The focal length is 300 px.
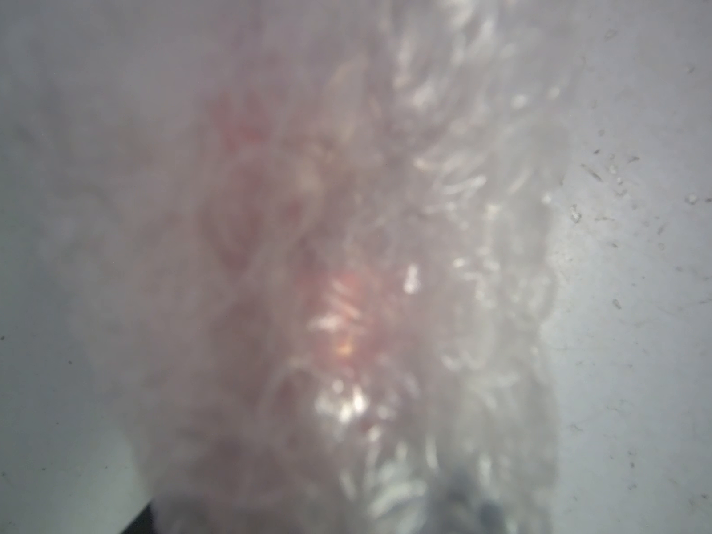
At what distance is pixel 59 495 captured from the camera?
135mm

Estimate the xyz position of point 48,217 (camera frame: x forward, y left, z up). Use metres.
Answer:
(0.109, 0.126, 0.019)

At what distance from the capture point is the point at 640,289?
105 mm

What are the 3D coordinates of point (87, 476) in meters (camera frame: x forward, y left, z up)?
(0.132, 0.130, -0.094)

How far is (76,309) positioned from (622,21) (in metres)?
0.21

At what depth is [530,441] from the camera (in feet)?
0.39

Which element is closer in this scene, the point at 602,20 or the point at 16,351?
the point at 602,20

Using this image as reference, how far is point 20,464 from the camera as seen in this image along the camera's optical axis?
133 mm

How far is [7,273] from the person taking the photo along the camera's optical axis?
11.4 cm

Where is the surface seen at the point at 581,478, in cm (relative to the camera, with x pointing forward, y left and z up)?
(11.9, -8.2, -7.2)

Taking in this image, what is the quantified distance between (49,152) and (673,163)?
214 millimetres

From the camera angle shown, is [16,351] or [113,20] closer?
[113,20]

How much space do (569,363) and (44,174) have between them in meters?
0.21

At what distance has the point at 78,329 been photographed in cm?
11.8

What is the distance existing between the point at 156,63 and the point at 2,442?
18.4 centimetres

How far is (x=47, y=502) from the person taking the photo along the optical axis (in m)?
0.14

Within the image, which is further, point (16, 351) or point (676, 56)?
point (16, 351)

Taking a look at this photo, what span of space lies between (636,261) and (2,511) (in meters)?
0.30

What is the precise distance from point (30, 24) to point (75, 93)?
0.082 feet

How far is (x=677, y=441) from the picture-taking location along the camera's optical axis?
0.12 metres

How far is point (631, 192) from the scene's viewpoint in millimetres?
100
